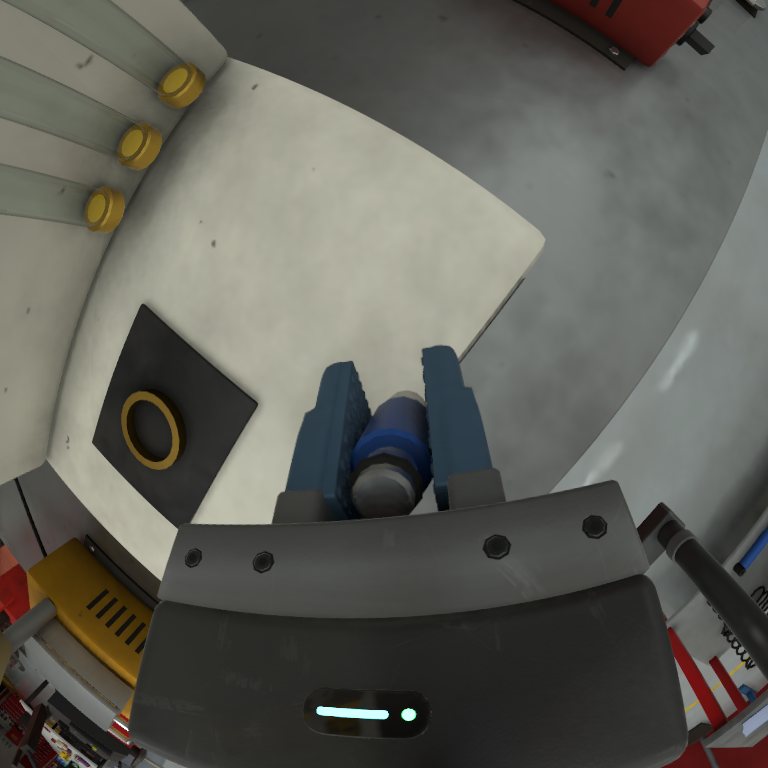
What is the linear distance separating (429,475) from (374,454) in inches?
0.62

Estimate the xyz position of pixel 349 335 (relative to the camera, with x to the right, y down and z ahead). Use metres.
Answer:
(-0.017, -0.024, 0.181)

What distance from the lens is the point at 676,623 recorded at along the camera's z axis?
3.155 ft

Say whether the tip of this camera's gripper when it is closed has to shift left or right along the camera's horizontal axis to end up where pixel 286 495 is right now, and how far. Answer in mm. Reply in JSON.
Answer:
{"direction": "left", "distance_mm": 28}

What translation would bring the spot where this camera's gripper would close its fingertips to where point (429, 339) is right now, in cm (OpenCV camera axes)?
(1.7, -2.6, 4.6)

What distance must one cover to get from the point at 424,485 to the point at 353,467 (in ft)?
0.06

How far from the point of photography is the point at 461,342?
176 mm

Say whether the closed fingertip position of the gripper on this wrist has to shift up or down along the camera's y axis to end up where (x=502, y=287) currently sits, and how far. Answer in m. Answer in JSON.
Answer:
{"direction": "up", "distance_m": 0.050}

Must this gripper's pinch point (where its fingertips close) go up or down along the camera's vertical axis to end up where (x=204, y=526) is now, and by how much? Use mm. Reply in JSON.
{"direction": "down", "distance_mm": 28}

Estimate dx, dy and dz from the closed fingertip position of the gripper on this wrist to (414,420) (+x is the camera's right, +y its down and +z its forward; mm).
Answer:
(3, 6, -28)

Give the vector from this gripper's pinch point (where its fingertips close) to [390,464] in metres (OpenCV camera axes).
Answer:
(-0.004, 0.013, -0.051)

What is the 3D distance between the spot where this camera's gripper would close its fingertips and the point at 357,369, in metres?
0.06

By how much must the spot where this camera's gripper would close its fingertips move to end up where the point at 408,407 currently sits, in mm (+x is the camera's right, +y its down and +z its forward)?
(3, 3, -17)

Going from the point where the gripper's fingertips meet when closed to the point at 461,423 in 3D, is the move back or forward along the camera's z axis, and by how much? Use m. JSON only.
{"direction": "back", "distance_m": 0.043}

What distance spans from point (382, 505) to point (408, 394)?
0.07 meters

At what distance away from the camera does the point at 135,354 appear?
0.640 ft

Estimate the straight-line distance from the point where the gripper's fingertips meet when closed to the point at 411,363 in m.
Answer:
0.05

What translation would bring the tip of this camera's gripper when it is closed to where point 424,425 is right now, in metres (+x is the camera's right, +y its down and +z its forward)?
(0.007, 0.008, -0.025)

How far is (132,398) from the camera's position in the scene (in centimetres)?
19.2

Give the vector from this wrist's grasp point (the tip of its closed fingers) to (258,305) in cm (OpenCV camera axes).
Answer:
(-7.0, -4.5, 5.3)
